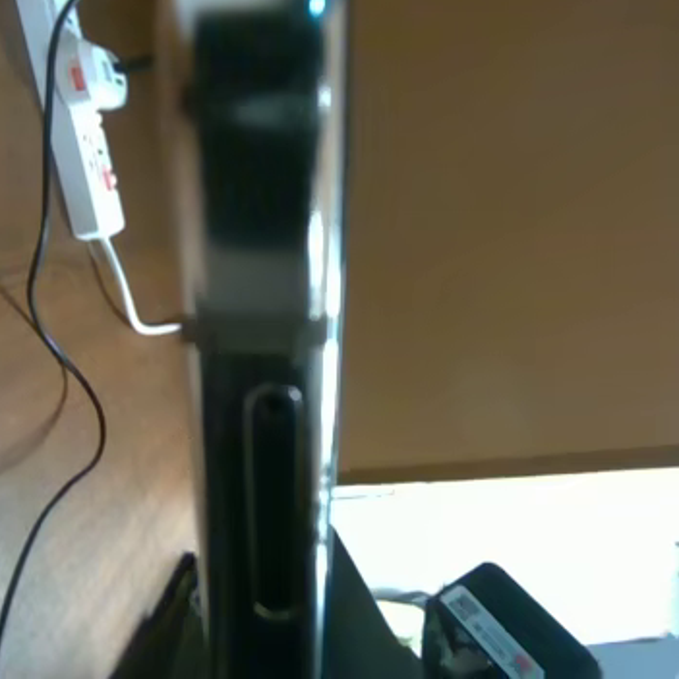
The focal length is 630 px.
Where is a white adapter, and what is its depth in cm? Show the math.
Position in the image: (91, 88)
Edges: (54, 112), (124, 96)
Span in pixels = √((124 - 54)² + (112 - 96)²) = 72 px
Actual span ≈ 5.8 cm
Depth = focal length × actual span / span in pixels = 630 × 5.8 / 72 = 50.8 cm
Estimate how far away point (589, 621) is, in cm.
247.3
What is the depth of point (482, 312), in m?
0.862
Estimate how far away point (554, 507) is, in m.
2.428
